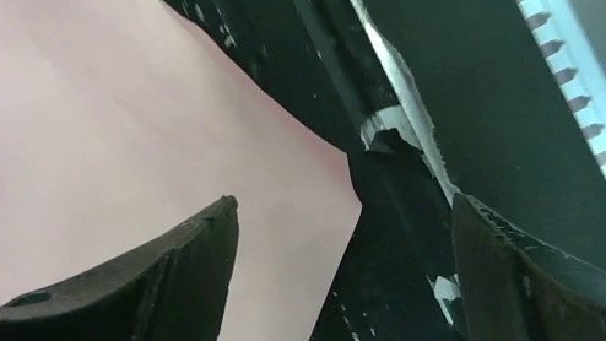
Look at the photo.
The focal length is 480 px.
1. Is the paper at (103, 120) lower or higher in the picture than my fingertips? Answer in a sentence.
In the picture, the paper at (103, 120) appears higher than the fingertips.
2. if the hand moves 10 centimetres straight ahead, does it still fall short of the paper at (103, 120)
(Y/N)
N.
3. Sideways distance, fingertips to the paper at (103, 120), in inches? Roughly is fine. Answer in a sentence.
I need to move sideways to line up with the paper at (103, 120), and the move is 4 inches left.
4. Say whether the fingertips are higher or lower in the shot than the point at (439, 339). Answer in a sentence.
The fingertips are higher in the shot.
